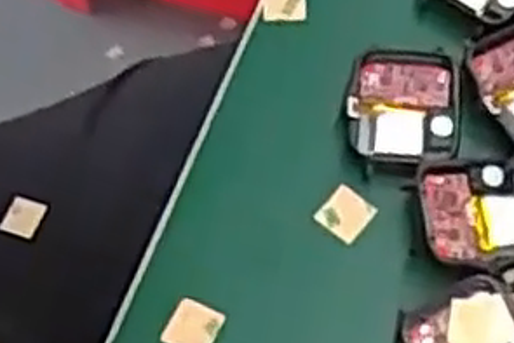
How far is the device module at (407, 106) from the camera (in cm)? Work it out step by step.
Opposite edges: (405, 52), (405, 177)
Real span ≈ 4.3 cm
Apparent span = 177 − 52 = 125 px
Focal length ≈ 1150 px
Depth = focal length × real span ÷ apparent span = 1150 × 4.3 ÷ 125 = 39.6 cm
